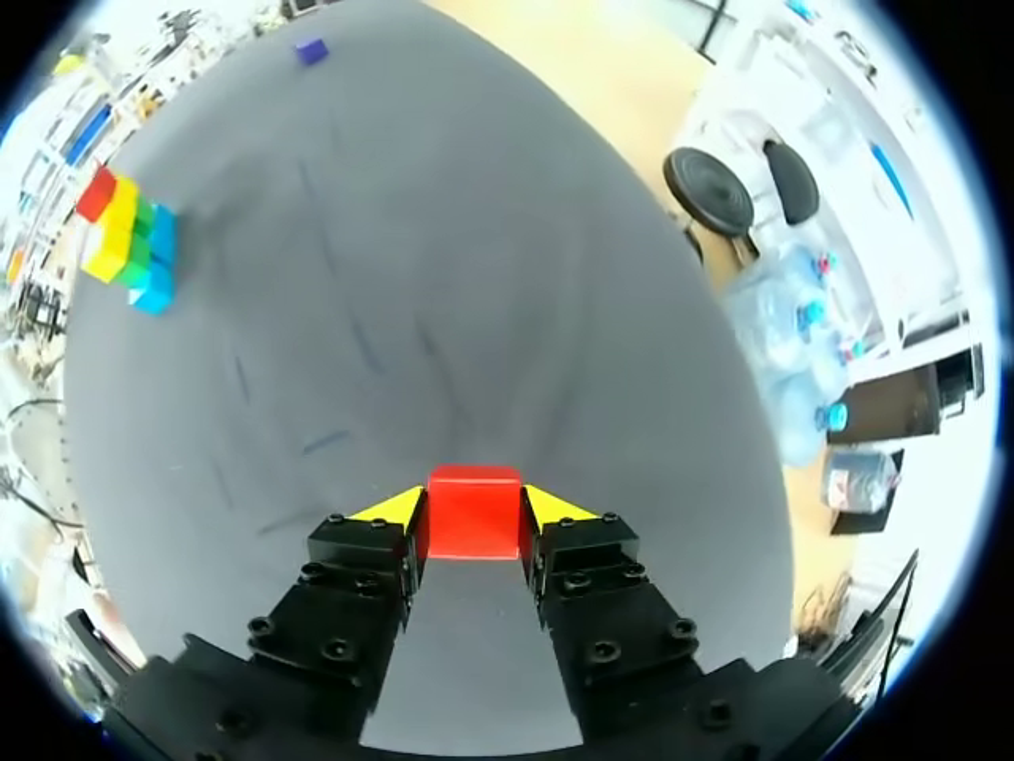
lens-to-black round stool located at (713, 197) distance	66.4 cm.
